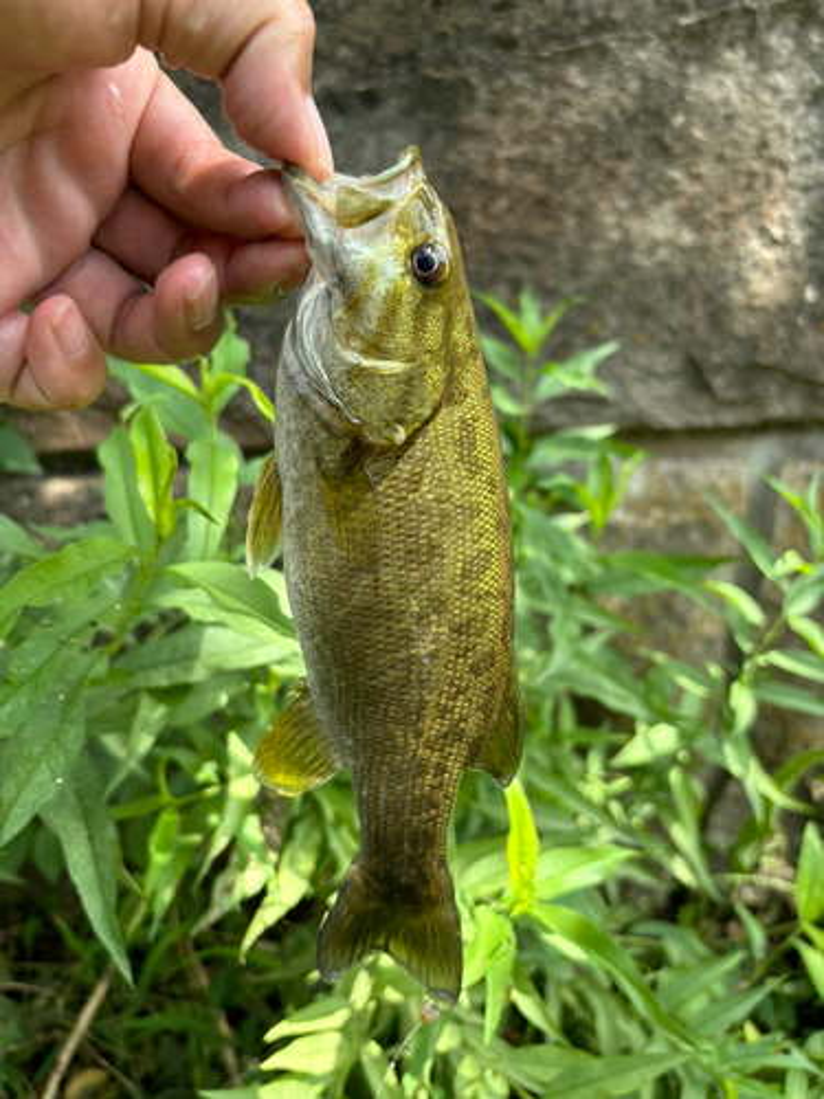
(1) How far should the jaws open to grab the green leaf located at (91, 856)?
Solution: About 2.2 cm.
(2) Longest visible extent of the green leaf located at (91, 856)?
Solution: About 9.0 cm.
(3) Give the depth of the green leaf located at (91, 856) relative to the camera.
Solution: About 52.8 cm.
